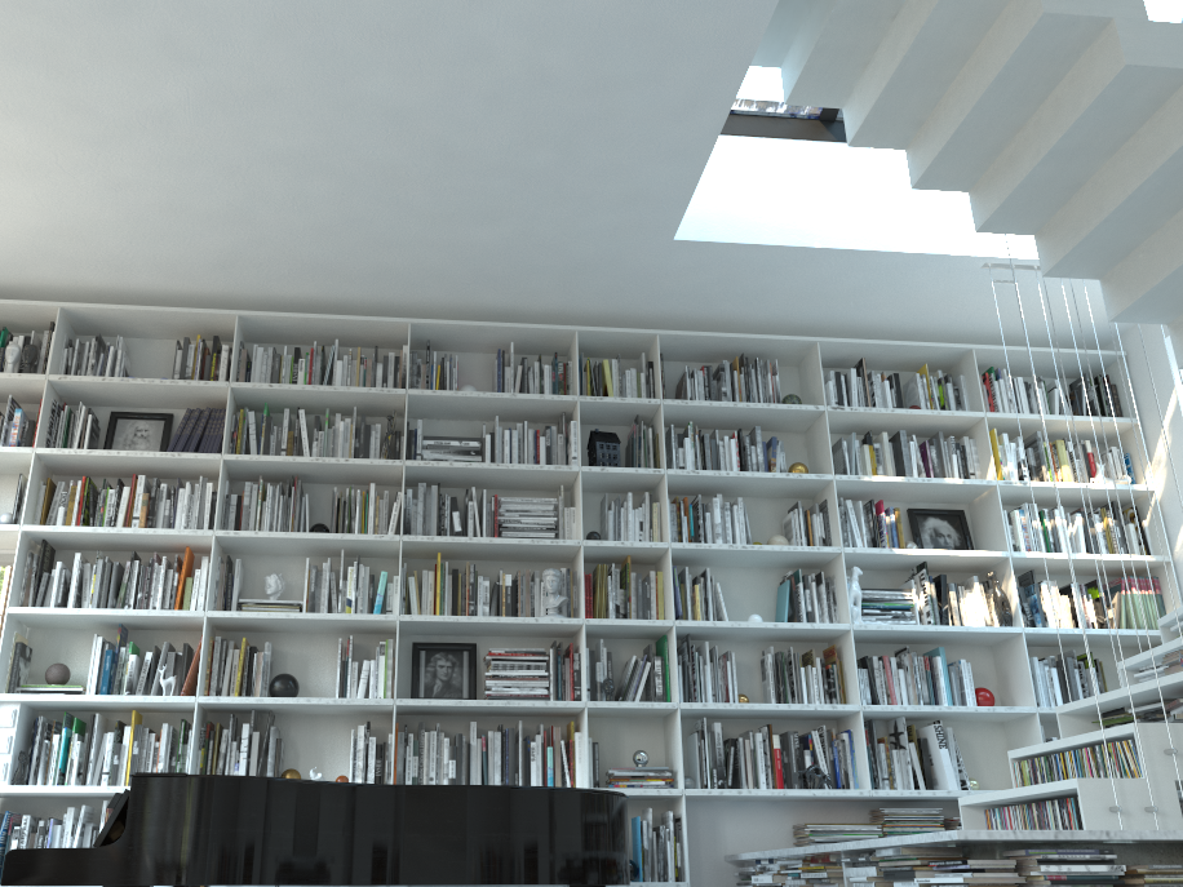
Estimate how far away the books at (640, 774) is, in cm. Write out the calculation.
Edge pixels: (606, 774), (673, 774)
True span ≈ 29.6 cm
Span in pixels = 673 - 606 = 67 px
Focal length ≈ 1150 px
Depth = focal length * true span / span in pixels = 1150 * 29.6 / 67 = 508.1 cm
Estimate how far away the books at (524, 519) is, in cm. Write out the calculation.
Edge pixels: (499, 519), (556, 518)
True span ≈ 28.1 cm
Span in pixels = sqrt((556 - 499)^2 + (519 - 518)^2) = 57 px
Depth = focal length * true span / span in pixels = 1150 * 28.1 / 57 = 566.9 cm
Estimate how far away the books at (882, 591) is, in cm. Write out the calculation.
Edge pixels: (862, 591), (909, 591)
True span ≈ 23.0 cm
Span in pixels = 909 - 862 = 47 px
Depth = focal length * true span / span in pixels = 1150 * 23.0 / 47 = 562.8 cm
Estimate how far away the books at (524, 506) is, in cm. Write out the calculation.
Edge pixels: (499, 506), (557, 507)
True span ≈ 28.7 cm
Span in pixels = sqrt((557 - 499)^2 + (507 - 506)^2) = 58 px
Depth = focal length * true span / span in pixels = 1150 * 28.7 / 58 = 569.1 cm
